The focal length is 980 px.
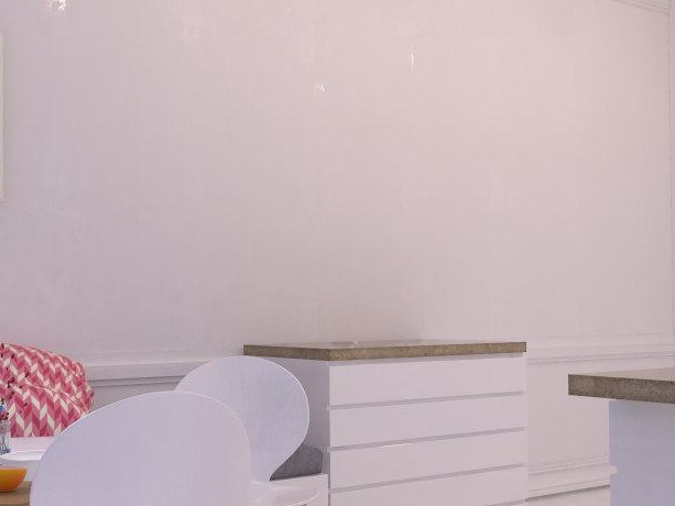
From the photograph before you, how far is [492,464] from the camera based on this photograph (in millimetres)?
4080

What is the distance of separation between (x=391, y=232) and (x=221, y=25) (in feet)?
4.12

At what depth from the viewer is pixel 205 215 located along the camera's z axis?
13.6 ft

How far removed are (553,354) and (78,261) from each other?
2.68 metres

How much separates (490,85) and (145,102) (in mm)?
1959

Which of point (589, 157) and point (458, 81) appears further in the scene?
point (589, 157)

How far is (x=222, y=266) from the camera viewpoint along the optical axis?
419cm

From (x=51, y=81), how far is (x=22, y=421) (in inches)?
54.0

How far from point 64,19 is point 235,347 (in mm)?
1501

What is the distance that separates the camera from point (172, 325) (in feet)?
13.2

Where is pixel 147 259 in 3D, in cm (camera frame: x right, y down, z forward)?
(-78, 3, 399)

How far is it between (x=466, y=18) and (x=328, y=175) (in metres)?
1.23

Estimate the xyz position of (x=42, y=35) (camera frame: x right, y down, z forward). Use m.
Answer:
(-1.14, -0.84, 3.80)

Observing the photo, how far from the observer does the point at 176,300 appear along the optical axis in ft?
13.3

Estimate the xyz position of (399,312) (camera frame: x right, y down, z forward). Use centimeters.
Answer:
(30, 29, 472)

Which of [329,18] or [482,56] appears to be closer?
[329,18]

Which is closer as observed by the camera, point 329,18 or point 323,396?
point 323,396

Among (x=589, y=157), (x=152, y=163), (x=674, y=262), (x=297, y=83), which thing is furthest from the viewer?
(x=674, y=262)

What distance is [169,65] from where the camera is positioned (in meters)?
4.10

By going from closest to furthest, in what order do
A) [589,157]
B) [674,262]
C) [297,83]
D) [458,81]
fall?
1. [297,83]
2. [458,81]
3. [589,157]
4. [674,262]

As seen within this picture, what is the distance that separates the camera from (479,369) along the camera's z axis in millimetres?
4065

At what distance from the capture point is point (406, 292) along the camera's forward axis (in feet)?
15.6

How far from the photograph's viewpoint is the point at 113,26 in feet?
13.0
